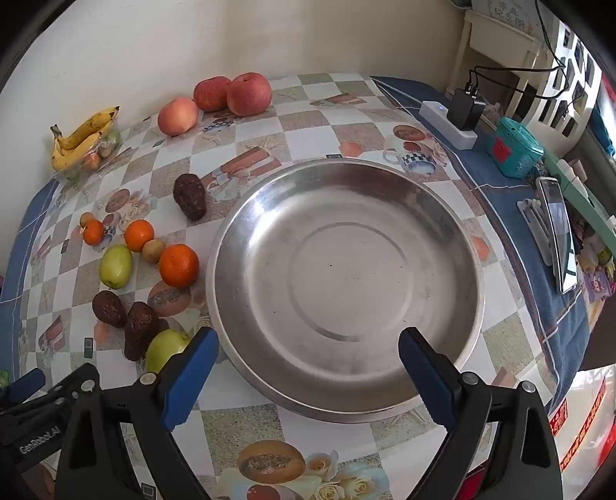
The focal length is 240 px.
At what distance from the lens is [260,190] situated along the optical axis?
0.215 meters

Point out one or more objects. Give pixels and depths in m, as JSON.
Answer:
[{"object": "steel plate", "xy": [442, 215], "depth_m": 0.206}]

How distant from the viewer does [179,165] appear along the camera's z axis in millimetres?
280

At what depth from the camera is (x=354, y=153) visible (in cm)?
27.8

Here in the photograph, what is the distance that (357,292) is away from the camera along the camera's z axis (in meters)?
0.205

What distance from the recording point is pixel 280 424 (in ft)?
0.510

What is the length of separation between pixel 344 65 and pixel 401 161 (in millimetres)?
354

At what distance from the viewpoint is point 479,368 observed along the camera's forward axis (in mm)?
164

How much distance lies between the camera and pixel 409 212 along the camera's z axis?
0.755 ft

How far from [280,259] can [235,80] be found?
323 millimetres

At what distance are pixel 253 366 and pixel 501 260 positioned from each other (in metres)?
0.284

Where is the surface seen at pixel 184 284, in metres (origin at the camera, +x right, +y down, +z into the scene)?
(-0.112, 0.019, 0.196)

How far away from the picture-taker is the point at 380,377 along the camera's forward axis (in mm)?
169

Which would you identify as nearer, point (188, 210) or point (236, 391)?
point (236, 391)

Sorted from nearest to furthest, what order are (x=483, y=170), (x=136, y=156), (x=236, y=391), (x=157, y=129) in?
(x=236, y=391), (x=483, y=170), (x=136, y=156), (x=157, y=129)

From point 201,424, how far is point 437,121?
530mm

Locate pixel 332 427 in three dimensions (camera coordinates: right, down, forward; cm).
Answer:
(2.0, 12.8, 15.3)

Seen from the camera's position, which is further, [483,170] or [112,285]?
[483,170]
